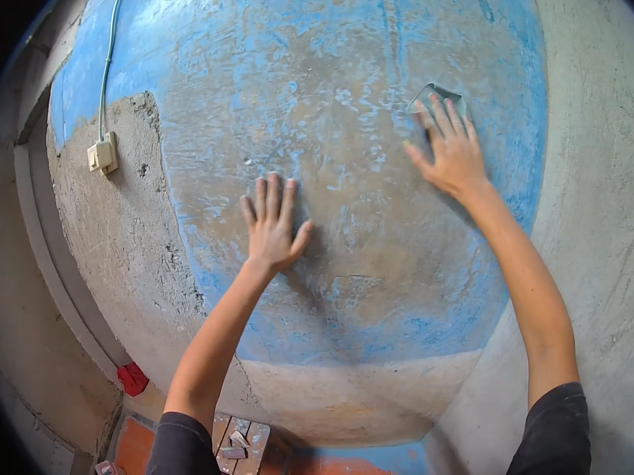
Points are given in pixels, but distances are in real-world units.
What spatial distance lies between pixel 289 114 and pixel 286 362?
631 millimetres

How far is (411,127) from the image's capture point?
353 millimetres

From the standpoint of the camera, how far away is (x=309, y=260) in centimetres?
48.2

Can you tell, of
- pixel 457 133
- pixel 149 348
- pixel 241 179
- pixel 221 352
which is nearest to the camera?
pixel 221 352

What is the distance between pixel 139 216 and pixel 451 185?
655 millimetres

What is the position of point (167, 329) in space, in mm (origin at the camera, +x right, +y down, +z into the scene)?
(-500, 294, 653)

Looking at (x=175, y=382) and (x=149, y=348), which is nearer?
(x=175, y=382)

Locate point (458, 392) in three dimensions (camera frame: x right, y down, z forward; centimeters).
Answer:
(52.0, 58.7, 66.8)

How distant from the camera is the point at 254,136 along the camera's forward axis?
38.7 cm

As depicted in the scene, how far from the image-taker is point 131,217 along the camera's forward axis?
0.479 meters

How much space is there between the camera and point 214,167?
415 millimetres

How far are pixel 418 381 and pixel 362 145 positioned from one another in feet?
2.416

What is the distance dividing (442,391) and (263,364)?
2.116ft

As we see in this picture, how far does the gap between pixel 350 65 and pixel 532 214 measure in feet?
1.579

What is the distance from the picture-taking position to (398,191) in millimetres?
403

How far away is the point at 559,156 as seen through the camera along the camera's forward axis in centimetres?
28.0

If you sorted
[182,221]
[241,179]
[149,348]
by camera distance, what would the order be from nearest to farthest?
[241,179] → [182,221] → [149,348]

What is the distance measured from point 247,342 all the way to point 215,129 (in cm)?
53.8

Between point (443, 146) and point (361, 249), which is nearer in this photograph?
point (443, 146)

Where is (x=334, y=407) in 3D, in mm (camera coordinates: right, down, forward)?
(52, 633, 750)

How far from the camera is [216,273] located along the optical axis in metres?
0.520

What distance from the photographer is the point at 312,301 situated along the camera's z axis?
527mm

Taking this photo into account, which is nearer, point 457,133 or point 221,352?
point 221,352
